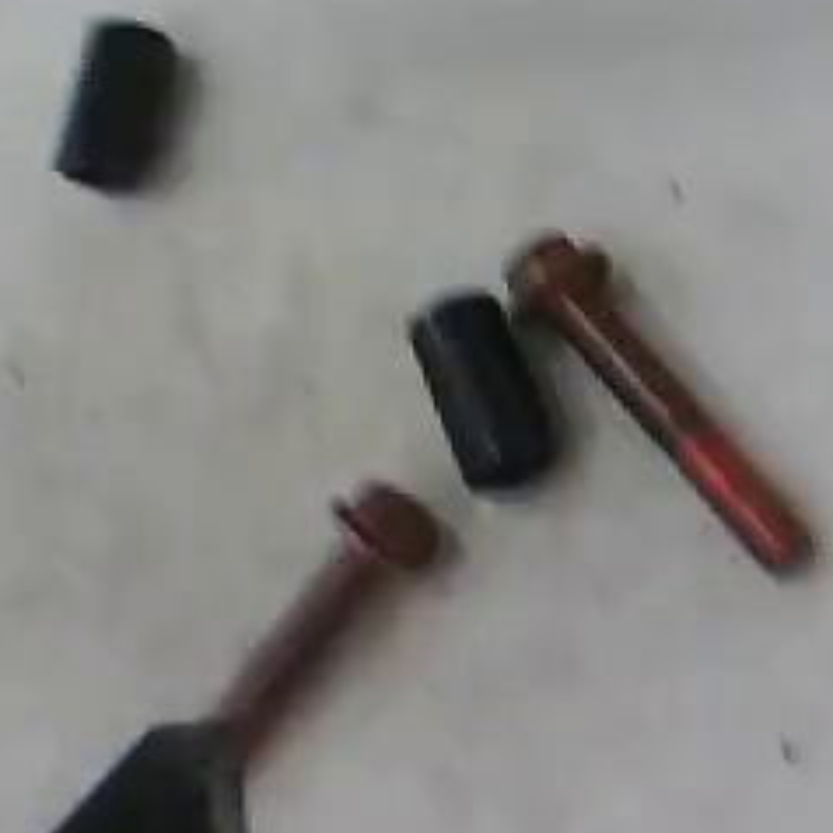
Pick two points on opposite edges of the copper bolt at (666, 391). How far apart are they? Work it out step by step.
Physical size ≈ 7.1 cm
Edges: (526, 246), (813, 543)
Size in pixels = √((813 − 526)² + (543 − 246)²) = 413 px
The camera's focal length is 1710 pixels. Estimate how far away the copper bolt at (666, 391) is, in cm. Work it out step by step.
Depth = focal length × physical size / size in pixels = 1710 × 7.1 / 413 = 29.4 cm
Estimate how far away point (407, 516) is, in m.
0.296
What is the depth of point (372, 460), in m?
0.312
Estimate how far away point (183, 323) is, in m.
0.340
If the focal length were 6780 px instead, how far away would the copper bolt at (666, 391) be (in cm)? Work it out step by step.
Depth = focal length × physical size / size in pixels = 6780 × 7.1 / 413 = 116.6 cm
